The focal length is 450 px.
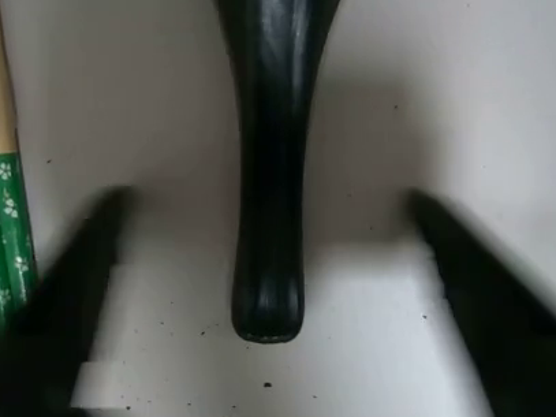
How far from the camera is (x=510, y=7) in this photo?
12.5 cm

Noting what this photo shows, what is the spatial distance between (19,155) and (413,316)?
0.434 feet

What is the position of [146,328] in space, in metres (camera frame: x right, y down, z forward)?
(-0.044, 0.040, 0.145)

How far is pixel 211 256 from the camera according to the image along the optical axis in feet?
0.46

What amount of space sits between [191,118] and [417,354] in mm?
105

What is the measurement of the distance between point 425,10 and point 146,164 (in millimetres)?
89

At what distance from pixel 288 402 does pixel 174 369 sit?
0.135 feet

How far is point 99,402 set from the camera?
0.15m

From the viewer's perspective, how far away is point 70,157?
0.13m

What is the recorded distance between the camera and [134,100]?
126mm

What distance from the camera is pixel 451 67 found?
12.9cm

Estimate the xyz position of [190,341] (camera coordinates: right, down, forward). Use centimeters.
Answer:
(-2.9, 4.4, 14.7)

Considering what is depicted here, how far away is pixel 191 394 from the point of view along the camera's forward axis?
0.15 m

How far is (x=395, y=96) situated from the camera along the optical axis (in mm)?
129

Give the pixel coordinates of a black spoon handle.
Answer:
[269, 145]
